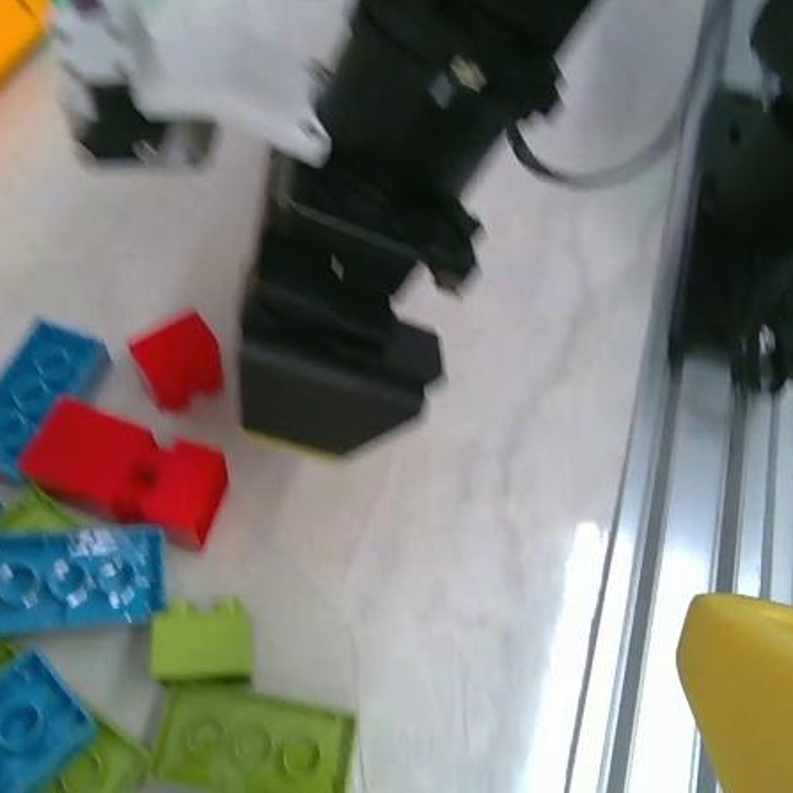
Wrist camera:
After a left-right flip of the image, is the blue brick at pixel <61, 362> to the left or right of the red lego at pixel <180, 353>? Right.
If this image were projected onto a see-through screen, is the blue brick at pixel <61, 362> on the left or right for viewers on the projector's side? Left.
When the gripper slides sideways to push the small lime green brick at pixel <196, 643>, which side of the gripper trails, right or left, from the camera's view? Right.
